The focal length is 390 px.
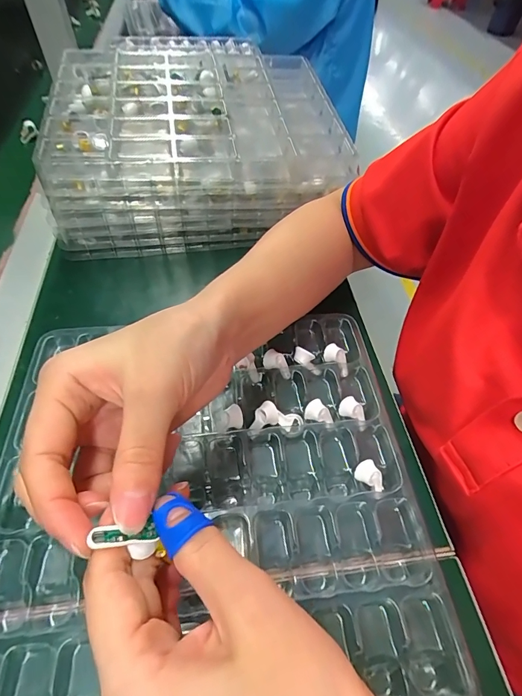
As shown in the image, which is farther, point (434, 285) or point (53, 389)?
point (434, 285)

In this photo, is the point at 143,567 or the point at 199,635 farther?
the point at 143,567

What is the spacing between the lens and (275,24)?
755 mm

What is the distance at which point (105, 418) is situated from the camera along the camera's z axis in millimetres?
190

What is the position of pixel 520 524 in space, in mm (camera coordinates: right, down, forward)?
(126, 86, 187)

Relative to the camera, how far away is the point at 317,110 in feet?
1.438

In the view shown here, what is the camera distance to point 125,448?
152 millimetres

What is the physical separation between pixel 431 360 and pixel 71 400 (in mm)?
212

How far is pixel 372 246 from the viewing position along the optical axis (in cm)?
30.1

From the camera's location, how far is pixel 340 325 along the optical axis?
320 mm

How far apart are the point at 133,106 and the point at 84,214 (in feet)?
0.472

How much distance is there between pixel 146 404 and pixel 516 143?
0.791 ft

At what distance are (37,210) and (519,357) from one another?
391 mm

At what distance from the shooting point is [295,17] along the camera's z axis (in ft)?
2.556

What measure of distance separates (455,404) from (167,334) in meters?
0.168

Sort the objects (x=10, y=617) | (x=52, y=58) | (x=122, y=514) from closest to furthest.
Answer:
(x=122, y=514) < (x=10, y=617) < (x=52, y=58)

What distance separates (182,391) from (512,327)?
17.5 cm

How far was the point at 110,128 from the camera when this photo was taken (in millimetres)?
395

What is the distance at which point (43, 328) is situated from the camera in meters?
0.341

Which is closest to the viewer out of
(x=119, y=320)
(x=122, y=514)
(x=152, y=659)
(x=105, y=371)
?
(x=152, y=659)

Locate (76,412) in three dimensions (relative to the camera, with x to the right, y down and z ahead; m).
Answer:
(-0.079, 0.028, 0.165)

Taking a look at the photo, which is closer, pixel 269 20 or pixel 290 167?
pixel 290 167

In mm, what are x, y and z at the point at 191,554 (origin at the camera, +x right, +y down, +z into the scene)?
(-24, 72, 135)
